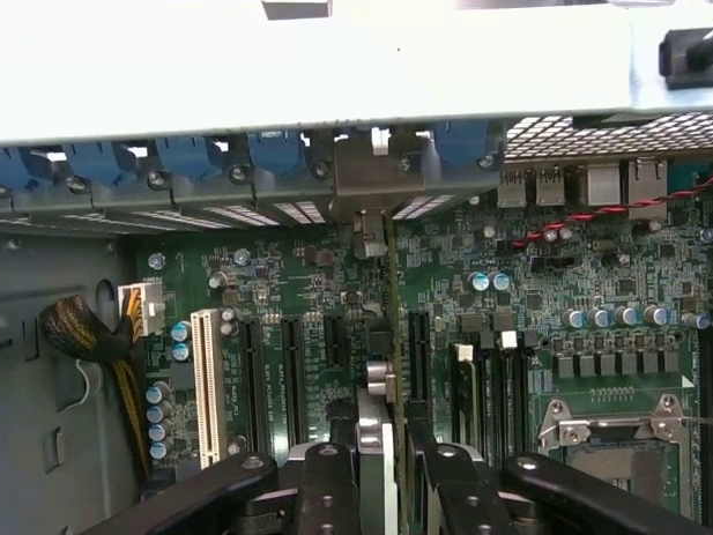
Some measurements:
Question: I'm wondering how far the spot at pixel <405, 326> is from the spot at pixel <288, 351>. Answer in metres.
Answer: About 0.057m.

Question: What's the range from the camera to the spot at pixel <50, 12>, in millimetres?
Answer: 69mm from the camera.

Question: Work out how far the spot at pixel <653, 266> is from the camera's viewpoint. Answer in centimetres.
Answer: Roughly 22.3cm.

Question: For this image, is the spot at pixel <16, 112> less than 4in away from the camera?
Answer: yes

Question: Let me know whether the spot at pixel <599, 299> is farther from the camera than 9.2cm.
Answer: yes

